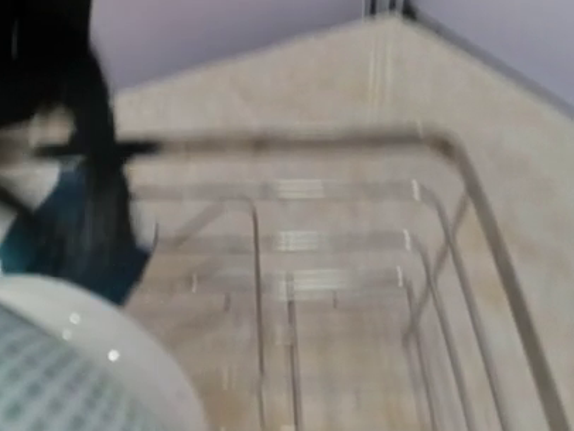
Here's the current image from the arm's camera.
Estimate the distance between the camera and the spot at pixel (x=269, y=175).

around 498 millimeters

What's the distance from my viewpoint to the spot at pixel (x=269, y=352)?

around 380 millimeters

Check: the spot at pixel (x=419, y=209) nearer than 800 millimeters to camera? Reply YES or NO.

YES

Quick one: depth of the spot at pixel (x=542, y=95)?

around 592 millimeters

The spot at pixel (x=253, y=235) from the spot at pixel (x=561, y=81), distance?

around 320 millimeters

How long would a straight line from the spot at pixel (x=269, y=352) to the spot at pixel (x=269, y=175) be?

around 155 millimeters

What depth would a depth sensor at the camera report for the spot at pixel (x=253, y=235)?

around 449 millimeters

